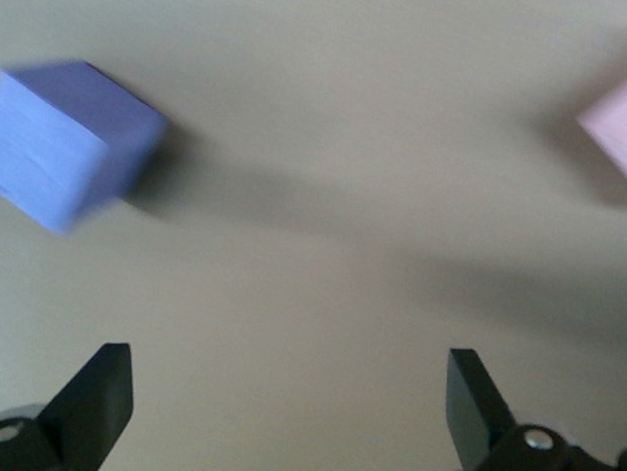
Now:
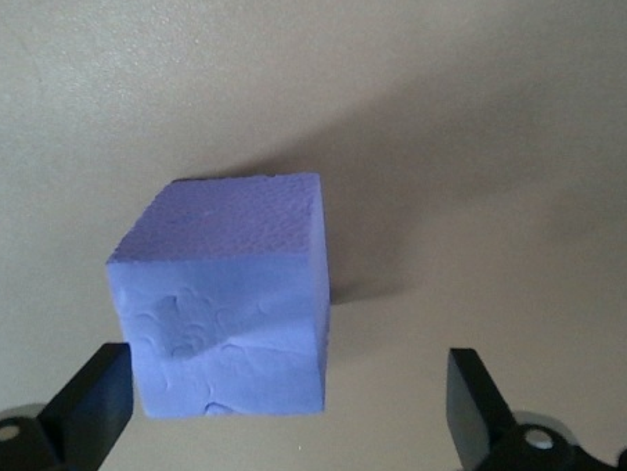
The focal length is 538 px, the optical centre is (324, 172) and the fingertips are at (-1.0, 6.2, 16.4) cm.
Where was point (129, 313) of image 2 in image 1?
out of view
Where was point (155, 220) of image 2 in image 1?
[50, 72]
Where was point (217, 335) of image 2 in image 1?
[27, 149]
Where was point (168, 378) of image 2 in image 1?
out of view
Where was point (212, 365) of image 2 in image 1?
[13, 161]
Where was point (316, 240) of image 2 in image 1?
[125, 146]
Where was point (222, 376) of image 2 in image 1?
[13, 171]
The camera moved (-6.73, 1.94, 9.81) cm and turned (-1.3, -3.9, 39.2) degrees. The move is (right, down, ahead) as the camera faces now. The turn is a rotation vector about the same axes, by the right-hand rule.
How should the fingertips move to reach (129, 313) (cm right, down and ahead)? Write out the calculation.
Same point in image 1: out of view, so can't triangulate
Estimated depth: about 15.6 cm
Right of the camera = (x - centre x) * depth / focal length = (129 - 324) * 15.6 / 538 = -5.7 cm
Down from the camera = (y - centre y) * depth / focal length = (313 - 172) * 15.6 / 538 = 4.1 cm
From the fingertips = (right, down, depth) - fingertips = (-5.7, 4.1, 15.6) - (-1.0, 6.2, 16.4) = (-4.7, -2.1, -0.8) cm
If I closed now, would that point be between the fingertips? no
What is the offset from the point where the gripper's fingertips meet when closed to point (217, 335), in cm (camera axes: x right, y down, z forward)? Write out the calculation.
Same point in image 1: (27, 149)
Lens distortion: small
With the camera's turn undone = (27, 149) rotated by (1.3, 3.9, -39.2) degrees = (117, 313)
Parallax in x = 117 - 217 = -100 px
Pixels from centre = 117 - 324 = -207 px
Depth = (focal length * move right - pixels from centre * move ahead) / parallax = (538 * (-6.73) - (-207) * 9.81) / (-100) = (-3620.74 - (-2030.67)) / (-100) = -1590.07 / (-100) = 15.9 cm
Right of the camera = (x - centre x) * depth / focal length = (217 - 324) * 15.9 / 538 = -3.2 cm
Down from the camera = (y - centre y) * depth / focal length = (335 - 172) * 15.9 / 538 = 4.8 cm
From the fingertips = (right, down, depth) - fingertips = (-3.2, 4.8, 15.9) - (-1.0, 6.2, 16.4) = (-2.2, -1.4, -0.5) cm
If I closed now, would that point be between the fingertips? maybe
